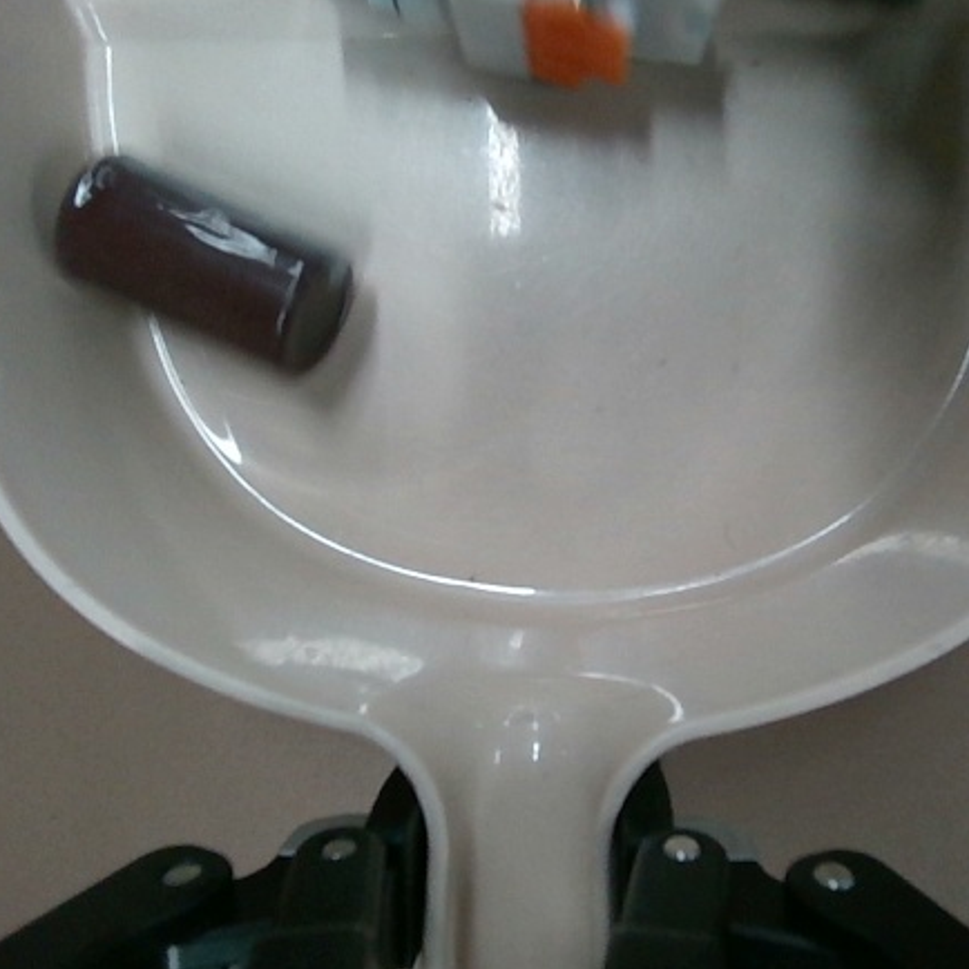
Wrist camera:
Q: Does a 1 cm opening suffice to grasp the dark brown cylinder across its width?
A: no
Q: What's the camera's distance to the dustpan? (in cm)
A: 20.0 cm
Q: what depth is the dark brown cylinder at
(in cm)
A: 18.3 cm
